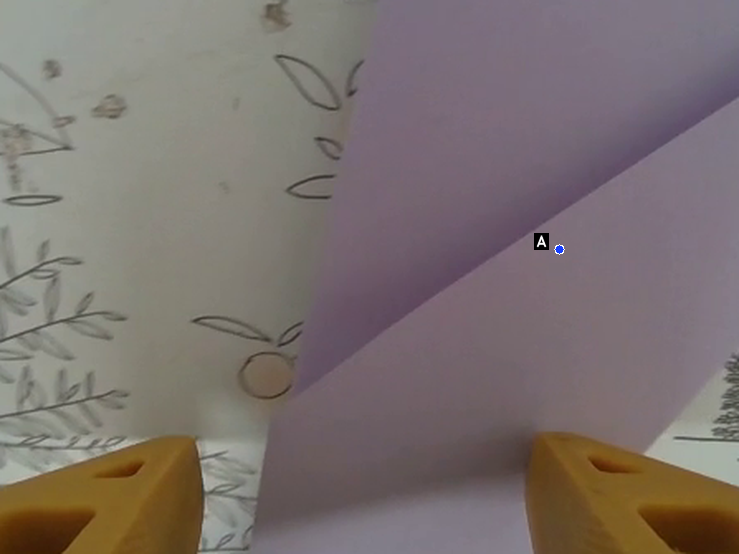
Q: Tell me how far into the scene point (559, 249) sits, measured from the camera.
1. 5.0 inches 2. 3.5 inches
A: 2
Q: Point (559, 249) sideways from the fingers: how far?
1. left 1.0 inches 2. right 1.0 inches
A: 2
